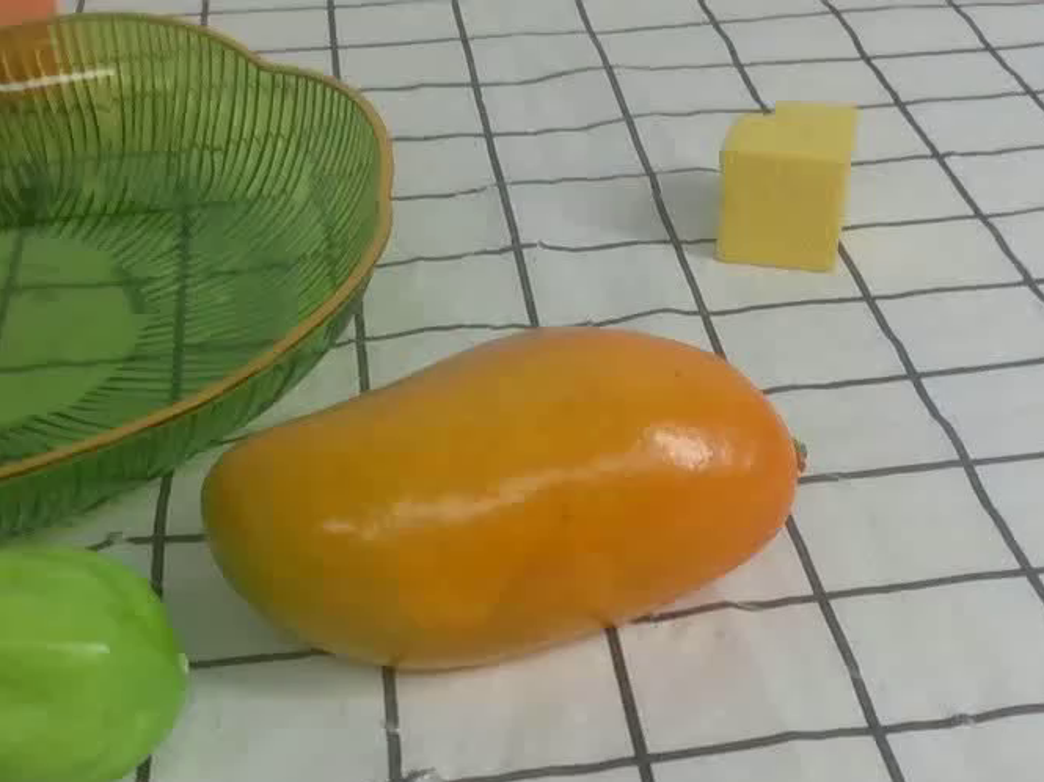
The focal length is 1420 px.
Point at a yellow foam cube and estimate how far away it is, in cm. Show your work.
Location: (787, 151)
Edges: (776, 265), (792, 102)
Apparent size = √((792 - 776)² + (265 - 102)²) = 164 px
Real size ≈ 4.6 cm
Depth = focal length × real size / apparent size = 1420 × 4.6 / 164 = 39.8 cm
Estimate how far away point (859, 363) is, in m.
0.384
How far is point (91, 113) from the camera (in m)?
0.450
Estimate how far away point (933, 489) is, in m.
0.343
